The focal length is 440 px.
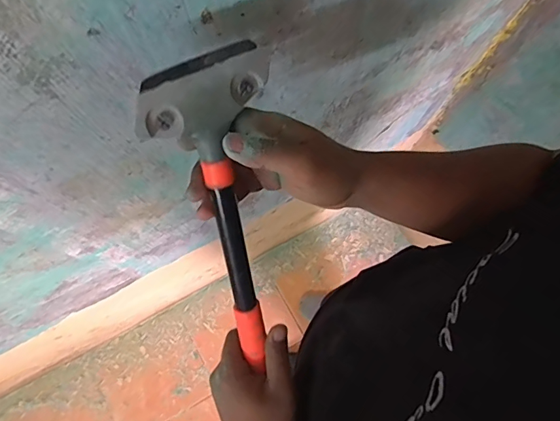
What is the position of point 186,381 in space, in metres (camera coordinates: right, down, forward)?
(-0.279, 0.510, 1.316)

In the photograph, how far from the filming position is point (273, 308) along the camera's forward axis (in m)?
1.351

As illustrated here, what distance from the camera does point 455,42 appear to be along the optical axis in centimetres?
57.9

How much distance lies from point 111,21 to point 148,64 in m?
0.054

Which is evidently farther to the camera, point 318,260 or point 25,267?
point 318,260

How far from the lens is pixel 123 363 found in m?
1.314

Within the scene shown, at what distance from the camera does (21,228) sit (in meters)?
0.451

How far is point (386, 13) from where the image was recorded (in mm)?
435

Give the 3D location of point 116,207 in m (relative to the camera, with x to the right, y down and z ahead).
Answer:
(-0.194, -0.004, 0.521)

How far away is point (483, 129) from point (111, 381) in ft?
3.933

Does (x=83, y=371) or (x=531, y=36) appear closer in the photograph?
(x=531, y=36)

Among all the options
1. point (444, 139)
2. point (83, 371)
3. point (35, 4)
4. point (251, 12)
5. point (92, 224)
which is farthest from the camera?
point (83, 371)

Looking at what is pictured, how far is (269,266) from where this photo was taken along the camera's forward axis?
138.0 centimetres

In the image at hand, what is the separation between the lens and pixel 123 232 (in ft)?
1.999

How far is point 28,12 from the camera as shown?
23.9cm

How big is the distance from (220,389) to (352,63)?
368mm

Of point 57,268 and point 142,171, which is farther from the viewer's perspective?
point 57,268

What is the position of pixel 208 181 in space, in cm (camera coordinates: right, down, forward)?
(-5.2, -2.1, 32.0)

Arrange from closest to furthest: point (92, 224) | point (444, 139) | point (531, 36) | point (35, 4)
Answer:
point (35, 4)
point (92, 224)
point (531, 36)
point (444, 139)

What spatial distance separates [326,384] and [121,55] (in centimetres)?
32.4

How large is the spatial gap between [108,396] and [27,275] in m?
0.877

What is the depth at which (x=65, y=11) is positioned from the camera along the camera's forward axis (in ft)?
0.824

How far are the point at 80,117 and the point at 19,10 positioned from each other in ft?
0.370
